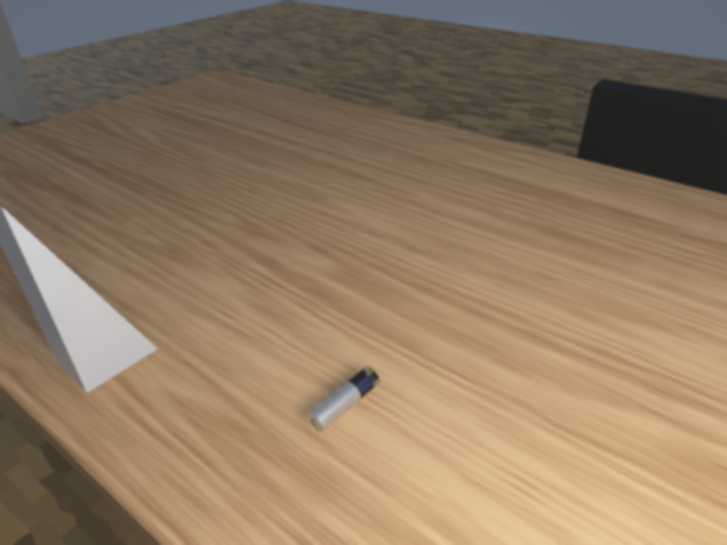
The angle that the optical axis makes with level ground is 36 deg.
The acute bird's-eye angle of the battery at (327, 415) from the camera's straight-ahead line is 44 deg.
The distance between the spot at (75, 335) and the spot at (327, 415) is 20.6 cm.
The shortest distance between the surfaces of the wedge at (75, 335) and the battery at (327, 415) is 16.6 cm.
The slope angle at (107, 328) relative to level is 90 deg.
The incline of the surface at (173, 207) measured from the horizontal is 0 deg.
